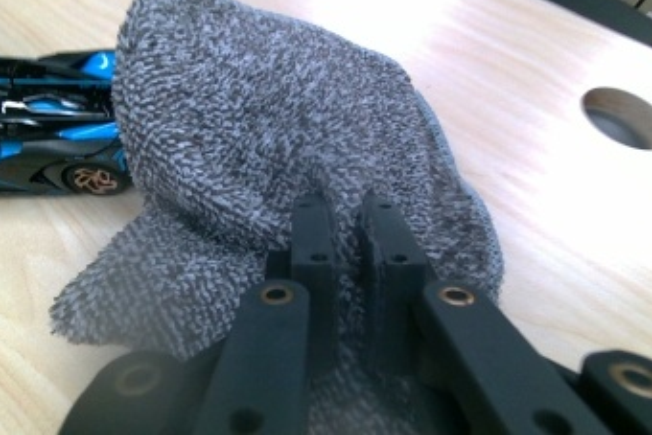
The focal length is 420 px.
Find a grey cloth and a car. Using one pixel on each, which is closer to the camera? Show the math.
Grey cloth: at (271, 114), depth ~ 13.4 cm
Car: at (8, 127), depth ~ 15.9 cm
Compare the depths: 13.4 < 15.9
Closer to the camera: grey cloth
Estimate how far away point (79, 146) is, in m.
0.16
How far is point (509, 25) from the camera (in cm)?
27.4
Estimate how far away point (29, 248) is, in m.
0.16
